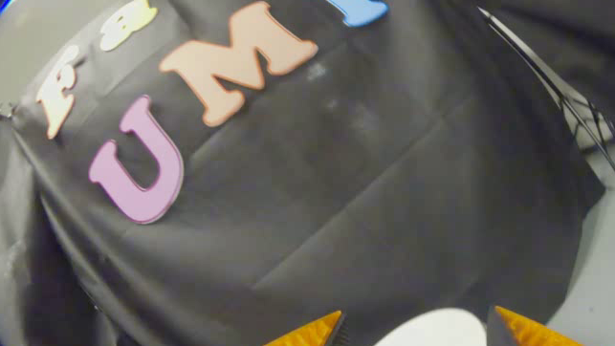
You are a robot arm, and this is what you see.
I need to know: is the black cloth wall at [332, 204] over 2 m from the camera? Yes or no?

no

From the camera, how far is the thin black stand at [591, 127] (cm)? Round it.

Somewhere near 76 cm.

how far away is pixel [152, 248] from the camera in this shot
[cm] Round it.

The camera is 80 cm from pixel [152, 248].

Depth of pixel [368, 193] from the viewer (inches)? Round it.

Estimated at 30 in.

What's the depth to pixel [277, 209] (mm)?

Roughly 786 mm from the viewpoint.

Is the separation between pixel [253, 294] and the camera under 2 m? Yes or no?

yes

